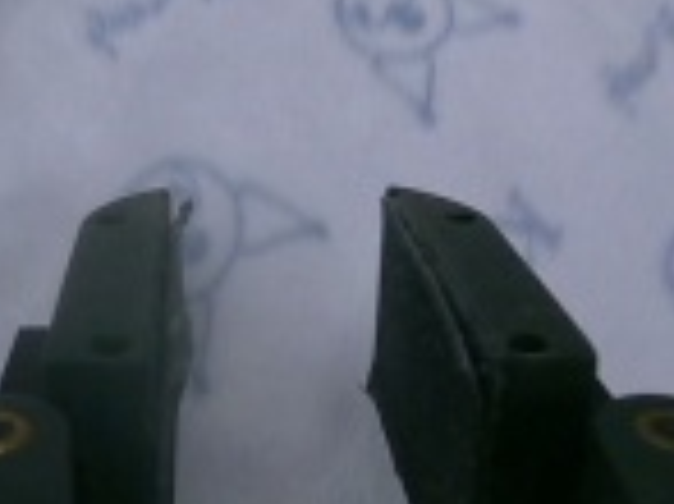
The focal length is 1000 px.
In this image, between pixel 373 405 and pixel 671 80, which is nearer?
pixel 373 405

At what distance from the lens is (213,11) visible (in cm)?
14.2

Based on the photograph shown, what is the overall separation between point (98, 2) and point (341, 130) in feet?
0.13

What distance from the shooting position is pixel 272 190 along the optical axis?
126mm

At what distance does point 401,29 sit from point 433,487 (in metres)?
0.09

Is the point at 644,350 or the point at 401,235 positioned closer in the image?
the point at 401,235

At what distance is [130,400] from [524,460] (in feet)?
0.10

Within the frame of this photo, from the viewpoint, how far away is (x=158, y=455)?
77 mm

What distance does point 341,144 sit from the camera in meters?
0.14

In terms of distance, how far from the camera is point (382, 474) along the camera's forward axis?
0.339 feet

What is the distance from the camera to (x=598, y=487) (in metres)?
0.07

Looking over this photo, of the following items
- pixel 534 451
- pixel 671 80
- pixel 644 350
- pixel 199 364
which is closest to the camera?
pixel 534 451

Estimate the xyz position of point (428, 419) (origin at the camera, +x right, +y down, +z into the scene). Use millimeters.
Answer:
(7, 14, 89)

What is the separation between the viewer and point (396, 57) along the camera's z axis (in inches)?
5.95

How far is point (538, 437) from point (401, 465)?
23 mm

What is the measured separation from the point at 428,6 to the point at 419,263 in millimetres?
79

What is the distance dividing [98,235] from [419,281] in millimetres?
30

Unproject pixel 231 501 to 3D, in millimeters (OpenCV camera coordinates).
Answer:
(-11, 24, 97)

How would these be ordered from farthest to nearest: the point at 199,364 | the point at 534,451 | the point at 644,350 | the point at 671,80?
1. the point at 671,80
2. the point at 644,350
3. the point at 199,364
4. the point at 534,451

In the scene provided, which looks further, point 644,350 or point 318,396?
point 644,350

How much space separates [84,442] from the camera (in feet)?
0.24

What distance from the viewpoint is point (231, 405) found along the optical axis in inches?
4.10

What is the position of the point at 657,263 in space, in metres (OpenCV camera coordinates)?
(0.043, 0.001, 0.145)
